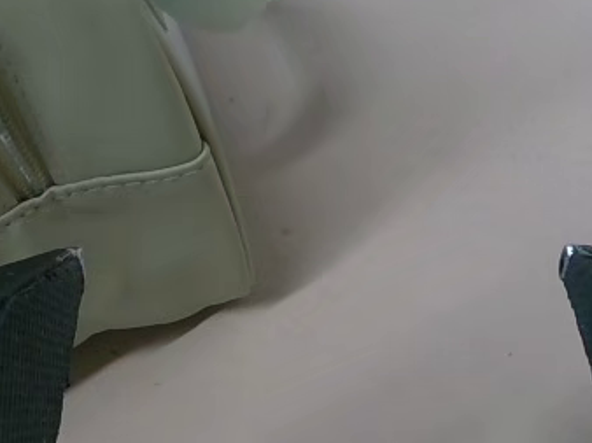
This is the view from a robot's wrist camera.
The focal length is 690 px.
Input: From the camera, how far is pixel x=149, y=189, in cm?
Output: 14.8 cm.
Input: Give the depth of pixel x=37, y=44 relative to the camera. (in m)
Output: 0.128 m.
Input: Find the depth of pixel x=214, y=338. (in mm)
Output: 176 mm.
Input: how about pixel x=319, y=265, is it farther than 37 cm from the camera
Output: Nope.
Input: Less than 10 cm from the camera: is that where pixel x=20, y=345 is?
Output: Yep.
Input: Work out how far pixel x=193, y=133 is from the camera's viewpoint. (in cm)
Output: 14.7 cm.
